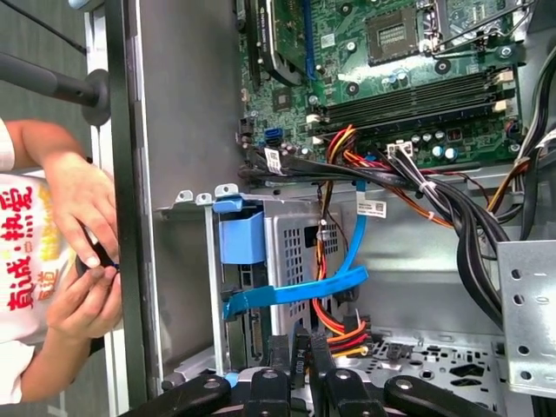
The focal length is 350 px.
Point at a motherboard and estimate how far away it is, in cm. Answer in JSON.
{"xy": [418, 73], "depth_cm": 28.5}
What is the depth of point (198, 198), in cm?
21.6
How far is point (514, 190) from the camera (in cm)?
23.9
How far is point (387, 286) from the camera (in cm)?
31.6
